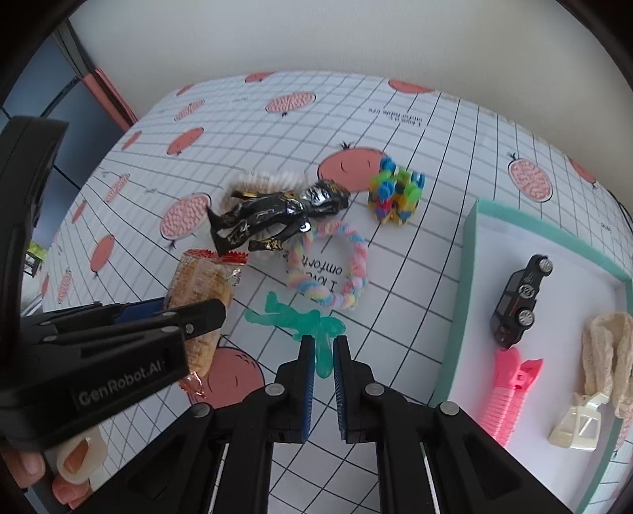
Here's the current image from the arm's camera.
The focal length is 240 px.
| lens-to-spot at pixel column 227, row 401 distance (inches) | 6 |
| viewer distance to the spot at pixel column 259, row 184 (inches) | 7 |
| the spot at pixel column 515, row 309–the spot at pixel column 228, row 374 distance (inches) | 8 |
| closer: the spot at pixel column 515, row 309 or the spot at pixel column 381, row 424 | spot at pixel column 381, row 424 |
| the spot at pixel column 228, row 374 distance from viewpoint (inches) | 6 |
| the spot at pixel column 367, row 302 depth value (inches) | 6 |
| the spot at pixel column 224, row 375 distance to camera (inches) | 6 |
